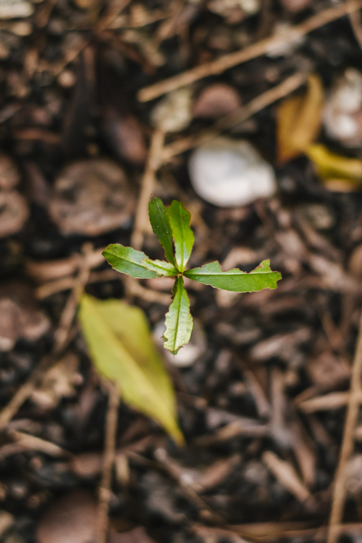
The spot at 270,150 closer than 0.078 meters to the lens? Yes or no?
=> No
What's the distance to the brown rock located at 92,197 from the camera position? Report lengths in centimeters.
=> ~16.3 centimeters
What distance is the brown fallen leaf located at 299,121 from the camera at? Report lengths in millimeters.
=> ~176 millimeters
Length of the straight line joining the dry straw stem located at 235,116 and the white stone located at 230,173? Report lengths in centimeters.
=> ~2.4 centimeters
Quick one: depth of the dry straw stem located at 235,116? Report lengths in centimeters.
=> ~18.0 centimeters
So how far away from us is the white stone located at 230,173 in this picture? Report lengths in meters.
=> ~0.169 meters
